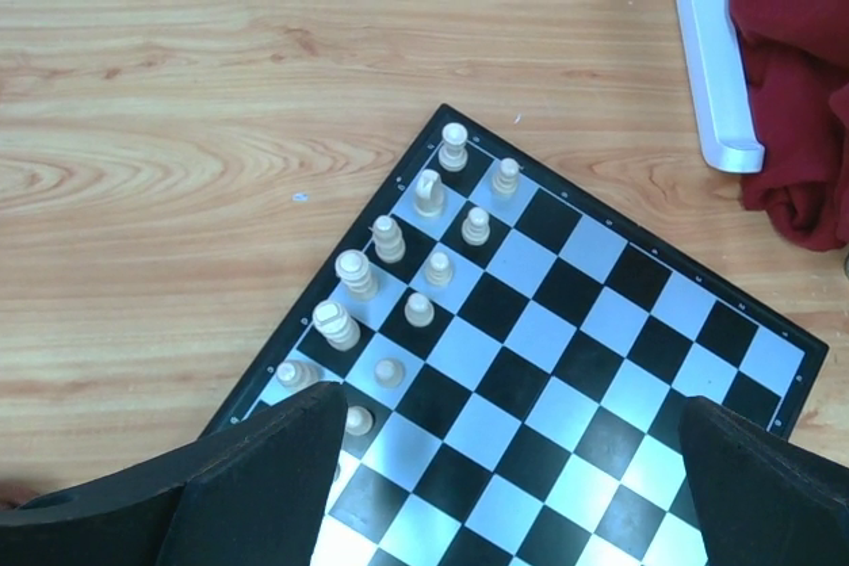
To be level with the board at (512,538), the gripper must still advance 3.4 centimetres.
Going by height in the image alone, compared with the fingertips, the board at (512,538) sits lower.
